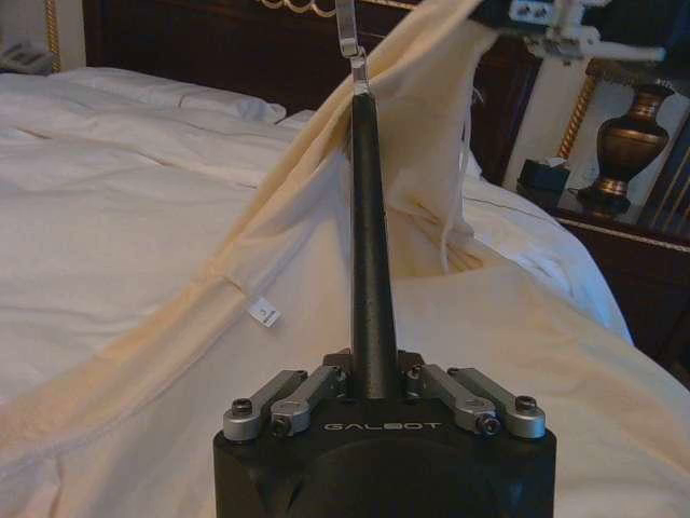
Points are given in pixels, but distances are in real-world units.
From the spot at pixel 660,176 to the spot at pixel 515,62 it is 0.7 meters.
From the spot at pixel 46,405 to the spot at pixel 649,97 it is 1.7 meters.
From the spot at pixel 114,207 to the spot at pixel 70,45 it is 1.9 meters.
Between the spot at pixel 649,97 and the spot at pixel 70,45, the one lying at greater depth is the spot at pixel 70,45.
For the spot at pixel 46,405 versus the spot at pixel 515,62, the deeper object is the spot at pixel 515,62.
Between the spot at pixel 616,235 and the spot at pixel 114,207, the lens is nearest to the spot at pixel 114,207.
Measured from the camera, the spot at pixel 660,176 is 1.6 meters away.
